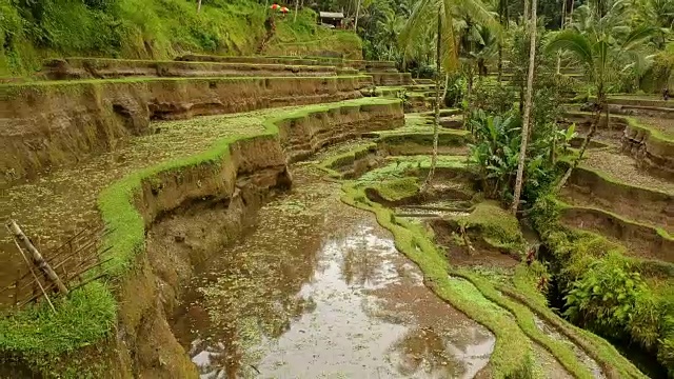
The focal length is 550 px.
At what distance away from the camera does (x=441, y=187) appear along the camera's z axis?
66.0 feet

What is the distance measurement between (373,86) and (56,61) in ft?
77.3

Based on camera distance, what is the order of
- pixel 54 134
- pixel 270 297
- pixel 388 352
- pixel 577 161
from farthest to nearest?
pixel 577 161, pixel 54 134, pixel 270 297, pixel 388 352

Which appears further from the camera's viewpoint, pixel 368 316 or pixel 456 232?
pixel 456 232

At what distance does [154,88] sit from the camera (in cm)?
1794

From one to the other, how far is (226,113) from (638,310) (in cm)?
1567

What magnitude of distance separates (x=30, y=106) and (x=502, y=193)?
13.7m

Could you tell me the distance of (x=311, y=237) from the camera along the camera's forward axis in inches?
520

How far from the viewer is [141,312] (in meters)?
6.64

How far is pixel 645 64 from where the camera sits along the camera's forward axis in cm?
3281

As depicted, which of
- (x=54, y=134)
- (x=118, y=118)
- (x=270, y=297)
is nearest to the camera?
(x=270, y=297)

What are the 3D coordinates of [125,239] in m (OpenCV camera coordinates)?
(-2.85, 0.67, 7.41)

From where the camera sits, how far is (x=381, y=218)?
47.9 feet

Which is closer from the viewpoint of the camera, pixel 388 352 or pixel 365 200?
pixel 388 352

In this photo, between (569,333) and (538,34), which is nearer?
(569,333)

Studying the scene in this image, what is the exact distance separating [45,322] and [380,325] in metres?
5.55

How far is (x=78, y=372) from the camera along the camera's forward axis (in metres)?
4.77

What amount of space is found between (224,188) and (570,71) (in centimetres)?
4335

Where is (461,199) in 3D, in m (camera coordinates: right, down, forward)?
(4.47, 0.36, 19.67)

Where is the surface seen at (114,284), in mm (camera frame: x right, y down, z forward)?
(-2525, 1081, 6230)

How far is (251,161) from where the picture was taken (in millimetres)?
15664

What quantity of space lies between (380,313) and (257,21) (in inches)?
1276

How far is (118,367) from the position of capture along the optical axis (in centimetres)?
531
